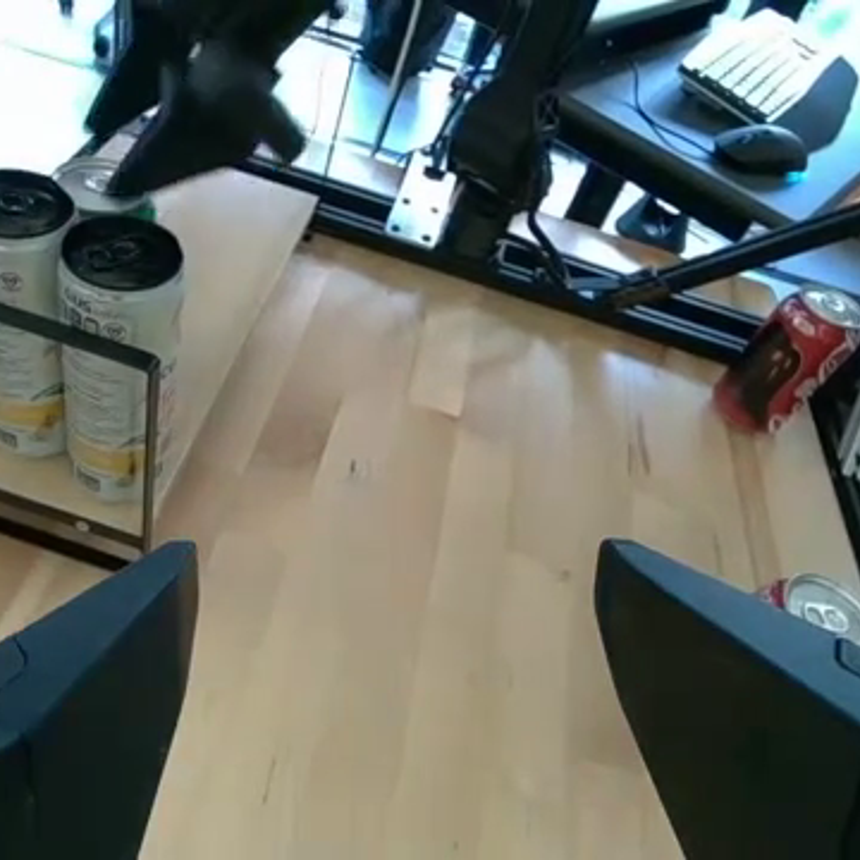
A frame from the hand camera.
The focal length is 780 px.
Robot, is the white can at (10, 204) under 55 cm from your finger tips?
Yes
